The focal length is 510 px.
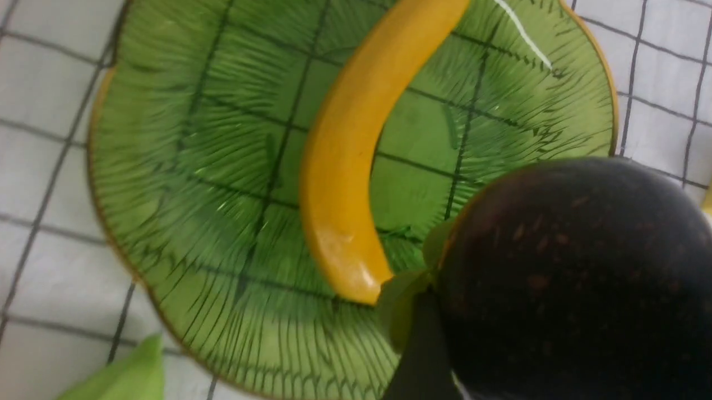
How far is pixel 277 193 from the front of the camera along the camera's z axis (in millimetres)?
260

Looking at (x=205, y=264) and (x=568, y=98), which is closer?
(x=205, y=264)

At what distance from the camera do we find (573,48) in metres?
0.27

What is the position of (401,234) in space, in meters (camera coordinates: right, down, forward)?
(0.024, 0.018, 0.268)

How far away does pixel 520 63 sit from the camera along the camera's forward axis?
28.6cm

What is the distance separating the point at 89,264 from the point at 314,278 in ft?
0.34

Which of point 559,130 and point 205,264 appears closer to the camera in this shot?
point 205,264

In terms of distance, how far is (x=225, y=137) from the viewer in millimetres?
260

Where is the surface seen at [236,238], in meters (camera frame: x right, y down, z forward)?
(-0.059, 0.019, 0.253)

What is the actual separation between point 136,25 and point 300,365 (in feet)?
0.54

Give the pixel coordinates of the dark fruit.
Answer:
(574,277)

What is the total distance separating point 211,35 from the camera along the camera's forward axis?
10.24 inches

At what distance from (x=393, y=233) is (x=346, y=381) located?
0.08 metres

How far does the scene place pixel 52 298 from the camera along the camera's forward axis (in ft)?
0.78

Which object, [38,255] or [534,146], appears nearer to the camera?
[38,255]

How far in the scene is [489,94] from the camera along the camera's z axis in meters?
0.29

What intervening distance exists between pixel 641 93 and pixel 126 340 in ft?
1.04

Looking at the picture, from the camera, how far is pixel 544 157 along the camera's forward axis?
0.925 feet
